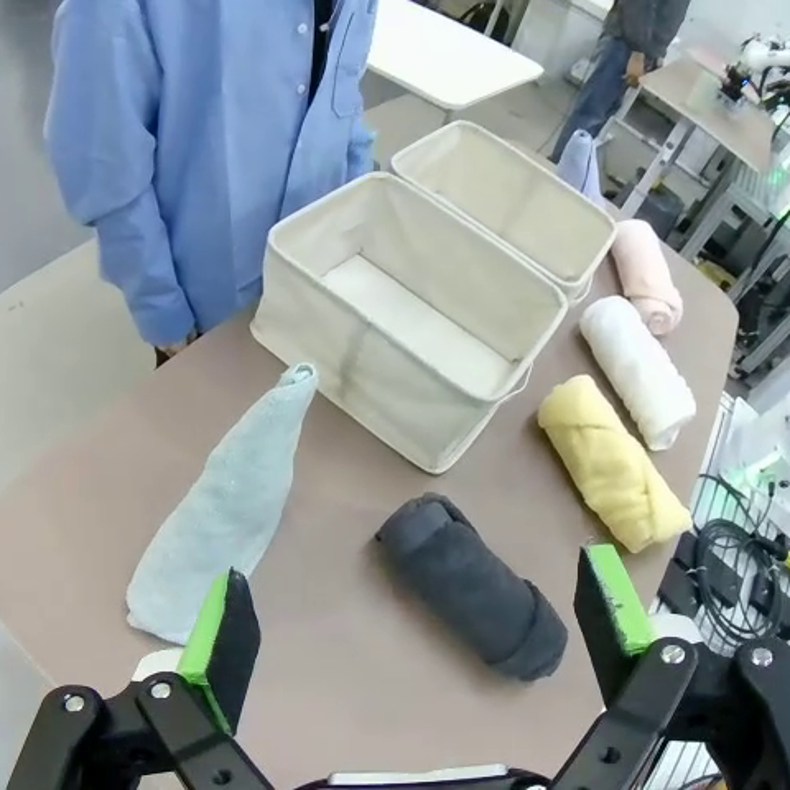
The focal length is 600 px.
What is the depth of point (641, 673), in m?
0.08
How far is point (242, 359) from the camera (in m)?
0.65
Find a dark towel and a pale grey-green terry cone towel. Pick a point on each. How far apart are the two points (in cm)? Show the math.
Dark towel: pixel (497, 613), depth: about 49.0 cm
Pale grey-green terry cone towel: pixel (219, 527), depth: about 45.6 cm
Offset across the image: about 24.8 cm
Depth offset = 49.0 - 45.6 = 3.4 cm
Straight-line distance = sqrt(offset across the image^2 + depth offset^2) = sqrt(24.8^2 + 3.4^2) = 25.0 cm
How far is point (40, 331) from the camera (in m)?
1.62
